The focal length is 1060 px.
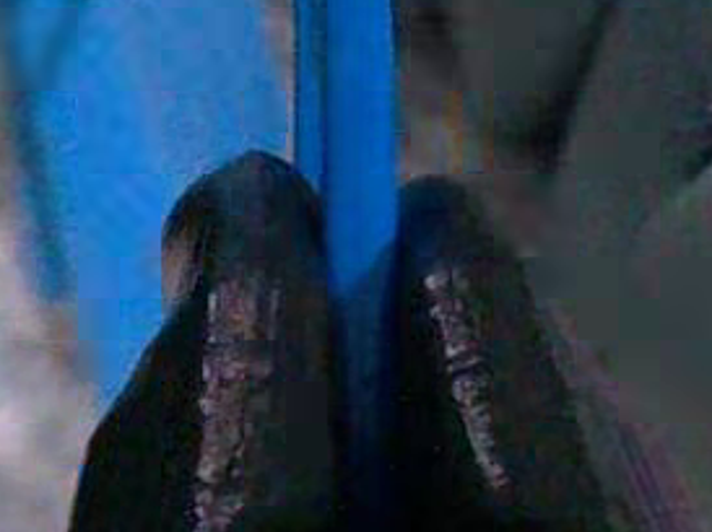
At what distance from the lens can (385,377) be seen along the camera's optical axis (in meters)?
0.077

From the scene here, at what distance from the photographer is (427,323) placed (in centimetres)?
7.3

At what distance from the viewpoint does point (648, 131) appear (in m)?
0.582

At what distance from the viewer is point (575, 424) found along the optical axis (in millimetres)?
65

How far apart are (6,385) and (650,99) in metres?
0.539

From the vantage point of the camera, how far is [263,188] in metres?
0.081

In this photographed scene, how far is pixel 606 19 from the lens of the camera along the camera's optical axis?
640 mm

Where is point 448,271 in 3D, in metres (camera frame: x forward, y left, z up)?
(0.076, -0.006, 0.000)

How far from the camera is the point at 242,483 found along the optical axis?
2.31 inches

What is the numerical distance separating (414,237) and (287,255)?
0.035 feet

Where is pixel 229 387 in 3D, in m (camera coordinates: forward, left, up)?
(0.063, 0.008, -0.007)

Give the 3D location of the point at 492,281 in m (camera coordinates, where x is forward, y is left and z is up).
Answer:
(0.076, -0.009, -0.001)

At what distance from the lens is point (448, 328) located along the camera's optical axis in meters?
0.071

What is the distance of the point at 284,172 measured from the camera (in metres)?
0.084
